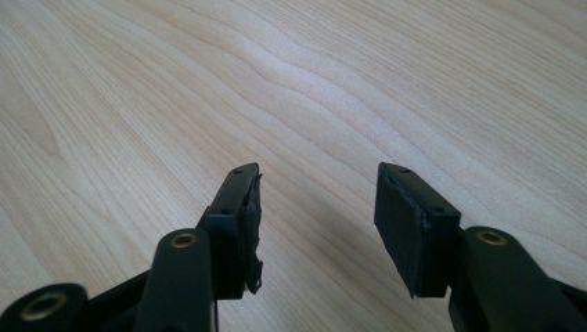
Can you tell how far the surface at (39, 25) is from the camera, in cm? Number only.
19.3

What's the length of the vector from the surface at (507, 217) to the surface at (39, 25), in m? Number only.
0.288

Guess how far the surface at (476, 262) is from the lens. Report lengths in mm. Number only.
60

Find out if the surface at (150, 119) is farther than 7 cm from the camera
yes

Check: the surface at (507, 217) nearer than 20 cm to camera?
yes

